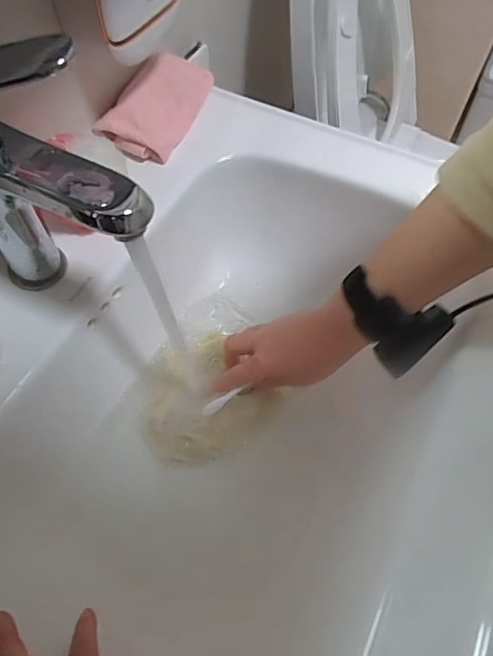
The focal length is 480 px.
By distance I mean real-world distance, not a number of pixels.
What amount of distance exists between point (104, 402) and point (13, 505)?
118 millimetres

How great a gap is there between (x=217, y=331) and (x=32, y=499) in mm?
245

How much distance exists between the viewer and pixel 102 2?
37.9cm

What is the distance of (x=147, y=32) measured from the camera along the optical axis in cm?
42.5

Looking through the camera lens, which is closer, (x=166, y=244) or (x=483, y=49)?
(x=166, y=244)

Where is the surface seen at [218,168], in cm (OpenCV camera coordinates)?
(-2.9, -16.5, 49.4)

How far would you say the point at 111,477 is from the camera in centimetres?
42.8

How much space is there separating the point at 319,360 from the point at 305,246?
167 millimetres

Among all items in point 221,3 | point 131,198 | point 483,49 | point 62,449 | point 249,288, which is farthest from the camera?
point 483,49

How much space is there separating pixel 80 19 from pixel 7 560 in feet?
1.409

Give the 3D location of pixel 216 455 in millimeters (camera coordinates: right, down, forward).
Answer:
(-29, 121, 454)

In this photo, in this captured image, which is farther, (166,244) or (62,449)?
(166,244)

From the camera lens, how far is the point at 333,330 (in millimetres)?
410

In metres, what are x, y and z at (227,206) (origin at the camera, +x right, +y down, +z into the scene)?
(-0.020, -0.128, 0.503)

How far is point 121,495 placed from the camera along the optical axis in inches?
16.50

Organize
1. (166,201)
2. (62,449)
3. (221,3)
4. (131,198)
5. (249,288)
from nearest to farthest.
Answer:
1. (131,198)
2. (62,449)
3. (166,201)
4. (249,288)
5. (221,3)

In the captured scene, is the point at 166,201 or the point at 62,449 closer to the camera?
the point at 62,449

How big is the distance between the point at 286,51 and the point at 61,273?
0.722 metres

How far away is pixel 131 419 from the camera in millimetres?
468

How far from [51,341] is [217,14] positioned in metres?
0.681

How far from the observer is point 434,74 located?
1105 mm

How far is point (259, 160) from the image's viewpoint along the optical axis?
50.2 centimetres

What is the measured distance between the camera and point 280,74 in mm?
936
